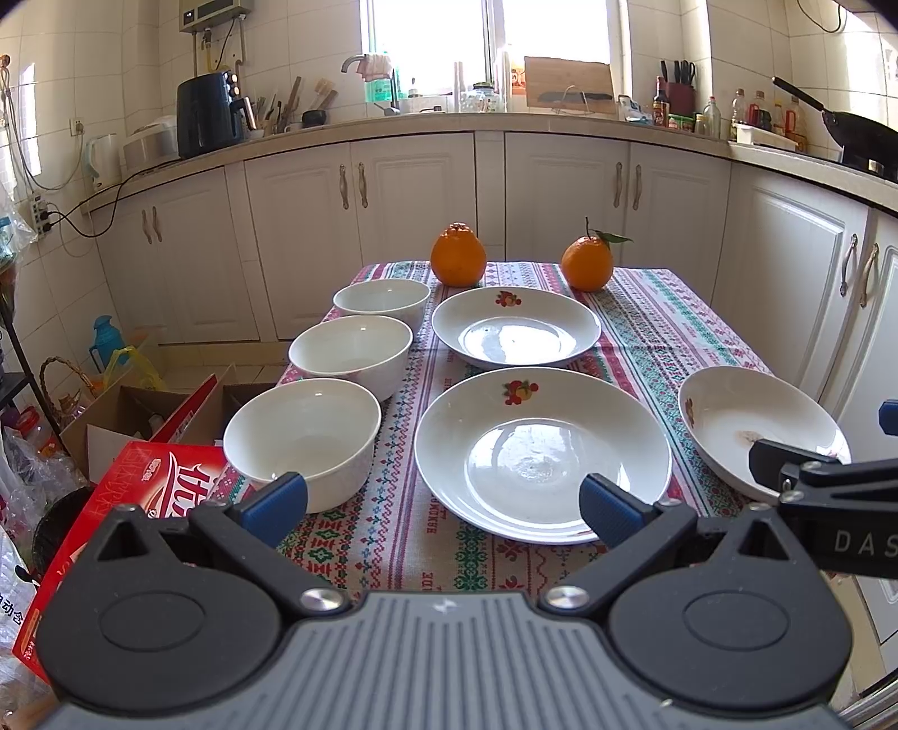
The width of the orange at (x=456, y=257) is 3.2 inches.
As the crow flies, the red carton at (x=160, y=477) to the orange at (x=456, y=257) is 19.9 inches.
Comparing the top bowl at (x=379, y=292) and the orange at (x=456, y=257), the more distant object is the orange.
